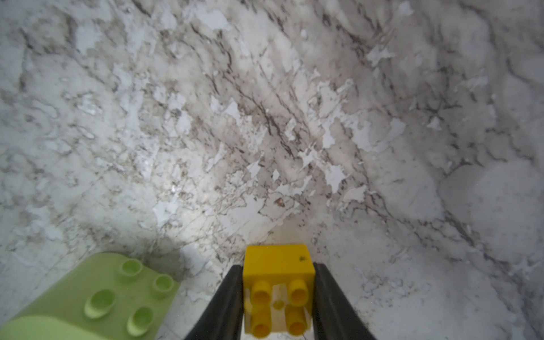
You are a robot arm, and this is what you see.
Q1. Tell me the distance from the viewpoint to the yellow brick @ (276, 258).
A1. Around 3.5 inches

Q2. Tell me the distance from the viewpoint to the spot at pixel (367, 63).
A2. Around 3.3 inches

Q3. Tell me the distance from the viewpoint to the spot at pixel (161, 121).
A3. Around 3.2 inches

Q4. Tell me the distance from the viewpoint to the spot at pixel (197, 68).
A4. Around 3.1 inches

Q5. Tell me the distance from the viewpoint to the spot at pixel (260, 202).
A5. Around 3.7 inches

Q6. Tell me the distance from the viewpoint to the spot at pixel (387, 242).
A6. Around 4.2 inches

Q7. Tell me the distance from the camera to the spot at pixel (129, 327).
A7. Around 2.9 inches

